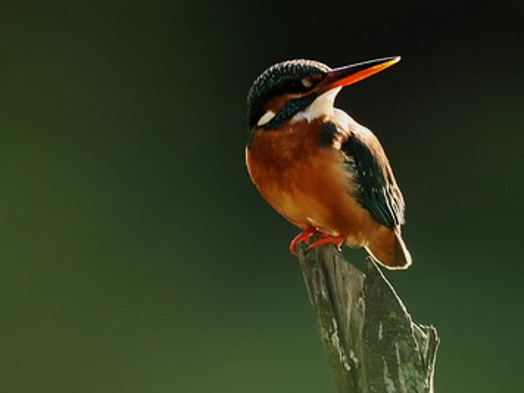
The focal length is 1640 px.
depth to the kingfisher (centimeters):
80.7
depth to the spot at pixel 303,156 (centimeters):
80.8
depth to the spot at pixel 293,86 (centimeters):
82.5
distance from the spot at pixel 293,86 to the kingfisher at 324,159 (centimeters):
4.3
